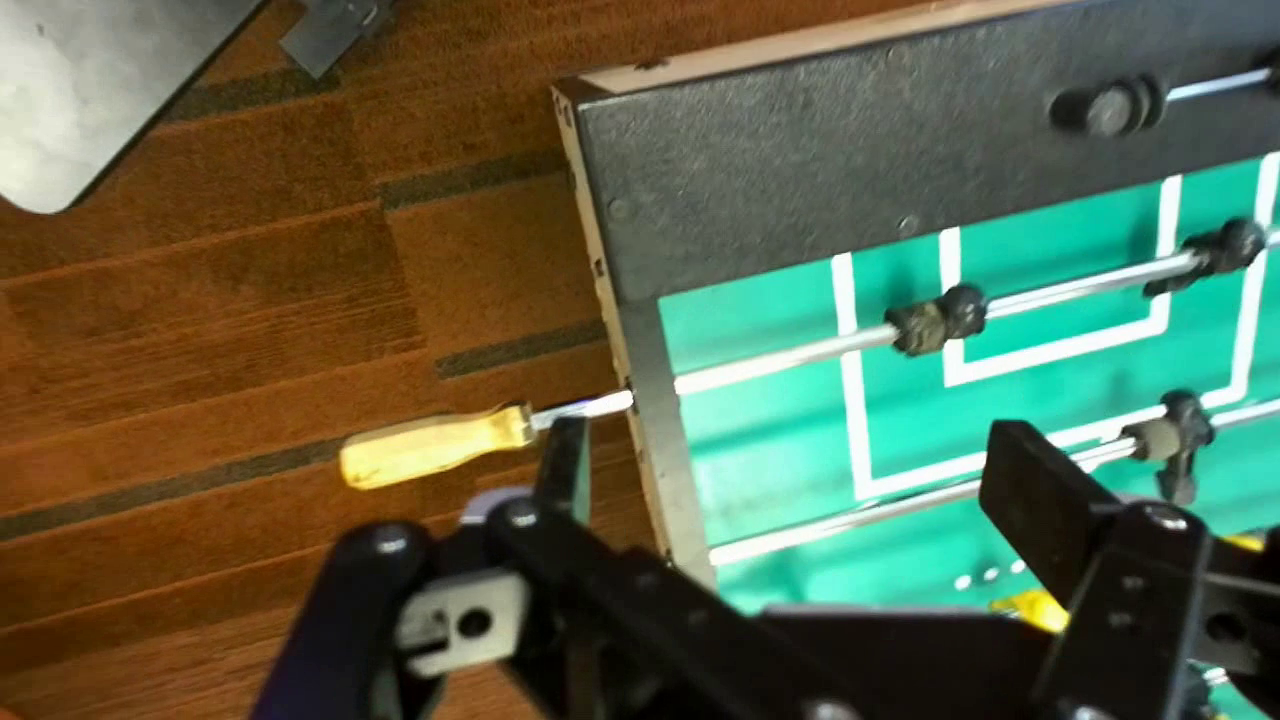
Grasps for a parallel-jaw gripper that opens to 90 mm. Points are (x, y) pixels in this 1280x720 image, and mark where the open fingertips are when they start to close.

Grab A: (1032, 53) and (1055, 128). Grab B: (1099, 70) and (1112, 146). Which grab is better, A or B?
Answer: B

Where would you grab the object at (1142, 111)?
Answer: [[1108, 65], [1109, 151]]

